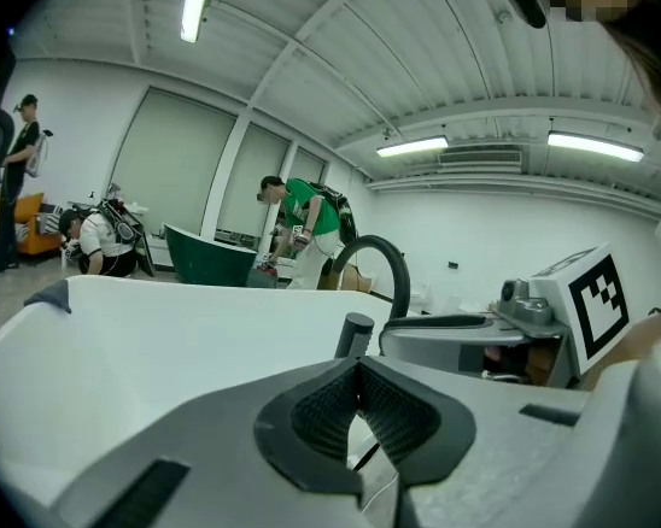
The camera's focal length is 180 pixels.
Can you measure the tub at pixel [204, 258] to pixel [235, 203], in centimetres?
The distance is about 117.7 centimetres.

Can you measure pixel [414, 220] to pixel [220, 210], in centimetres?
The distance is about 356.9 centimetres.

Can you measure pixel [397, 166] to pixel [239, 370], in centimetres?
The distance is about 425.6 centimetres.

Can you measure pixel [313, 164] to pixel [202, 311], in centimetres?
The distance is about 364.4 centimetres.

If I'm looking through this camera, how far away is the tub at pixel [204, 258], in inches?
The depth is 81.7 inches.

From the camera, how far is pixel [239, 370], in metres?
Somewhere near 0.376 metres.

